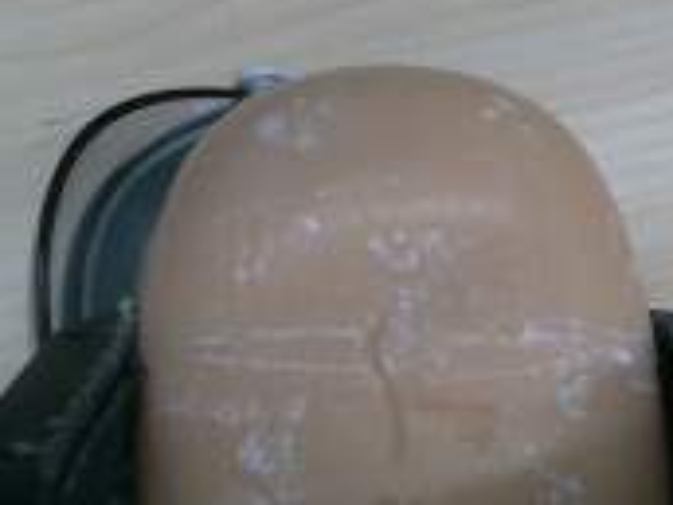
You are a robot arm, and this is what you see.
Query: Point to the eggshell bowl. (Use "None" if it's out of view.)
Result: None
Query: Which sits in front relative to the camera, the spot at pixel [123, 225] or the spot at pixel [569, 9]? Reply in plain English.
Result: Closer: the spot at pixel [123, 225]
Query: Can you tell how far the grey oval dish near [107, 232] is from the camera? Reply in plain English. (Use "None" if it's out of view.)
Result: 15.1 cm, roughly.
